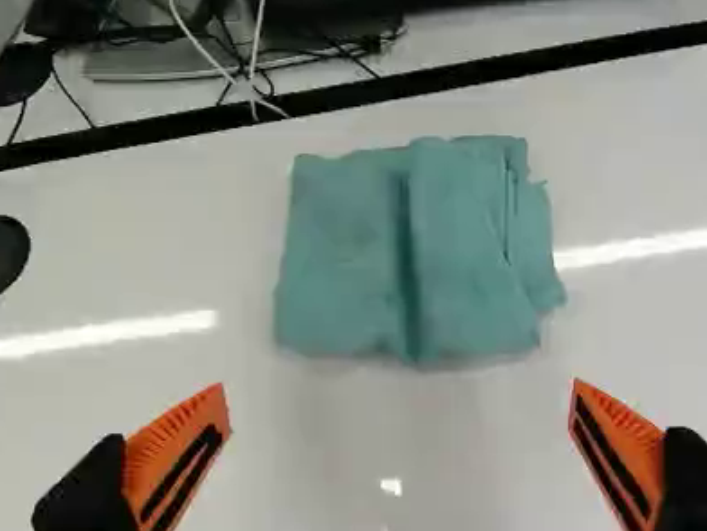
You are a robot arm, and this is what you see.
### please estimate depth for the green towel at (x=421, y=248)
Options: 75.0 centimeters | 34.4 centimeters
34.4 centimeters

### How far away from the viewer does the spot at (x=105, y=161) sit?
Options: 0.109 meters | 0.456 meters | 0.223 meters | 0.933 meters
0.456 meters

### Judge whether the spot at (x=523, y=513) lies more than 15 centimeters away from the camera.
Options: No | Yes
Yes

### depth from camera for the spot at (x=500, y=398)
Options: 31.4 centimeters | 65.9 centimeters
31.4 centimeters

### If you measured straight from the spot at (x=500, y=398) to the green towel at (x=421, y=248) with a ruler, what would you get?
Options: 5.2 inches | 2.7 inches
5.2 inches

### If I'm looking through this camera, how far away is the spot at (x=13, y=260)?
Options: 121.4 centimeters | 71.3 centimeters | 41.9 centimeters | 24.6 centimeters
41.9 centimeters

